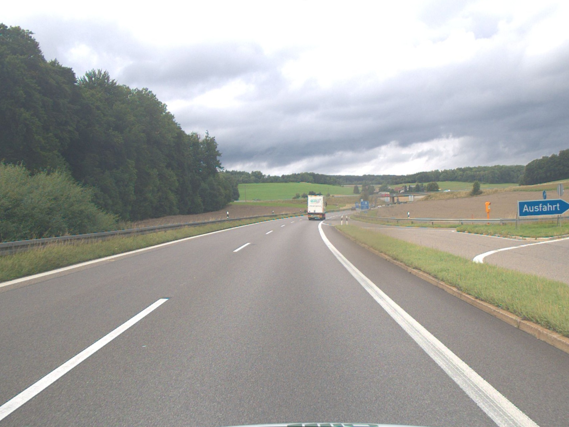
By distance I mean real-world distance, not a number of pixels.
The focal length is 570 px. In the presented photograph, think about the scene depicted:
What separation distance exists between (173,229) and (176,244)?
19.4ft

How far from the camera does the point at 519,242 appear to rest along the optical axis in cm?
2721

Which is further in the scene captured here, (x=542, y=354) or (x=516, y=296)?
(x=516, y=296)

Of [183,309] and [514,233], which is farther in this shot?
[514,233]

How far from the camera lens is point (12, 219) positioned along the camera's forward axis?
17.3m

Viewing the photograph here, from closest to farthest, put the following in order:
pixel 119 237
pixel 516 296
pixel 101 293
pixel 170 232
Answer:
pixel 516 296, pixel 101 293, pixel 119 237, pixel 170 232

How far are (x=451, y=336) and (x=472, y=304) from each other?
2697 millimetres

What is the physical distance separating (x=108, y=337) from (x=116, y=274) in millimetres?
7369

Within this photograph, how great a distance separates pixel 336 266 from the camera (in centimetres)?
1642

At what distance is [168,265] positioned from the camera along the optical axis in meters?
16.5

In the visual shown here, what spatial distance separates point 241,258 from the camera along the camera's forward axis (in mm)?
18775

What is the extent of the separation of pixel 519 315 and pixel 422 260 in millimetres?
7085

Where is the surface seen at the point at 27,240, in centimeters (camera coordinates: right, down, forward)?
(-769, 75, 1748)

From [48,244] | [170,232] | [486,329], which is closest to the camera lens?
[486,329]

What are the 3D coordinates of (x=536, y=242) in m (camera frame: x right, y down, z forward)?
(11.94, 1.33, 26.82)

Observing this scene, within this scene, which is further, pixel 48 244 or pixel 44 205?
pixel 44 205

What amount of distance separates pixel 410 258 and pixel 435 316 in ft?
23.8

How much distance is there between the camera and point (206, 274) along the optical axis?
46.4ft

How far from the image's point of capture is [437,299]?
33.2ft

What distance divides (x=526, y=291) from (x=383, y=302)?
2306mm

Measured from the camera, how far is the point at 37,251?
14.9 metres

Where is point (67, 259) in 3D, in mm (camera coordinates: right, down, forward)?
(-6147, 1249, 16511)

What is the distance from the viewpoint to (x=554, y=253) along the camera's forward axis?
2095 centimetres
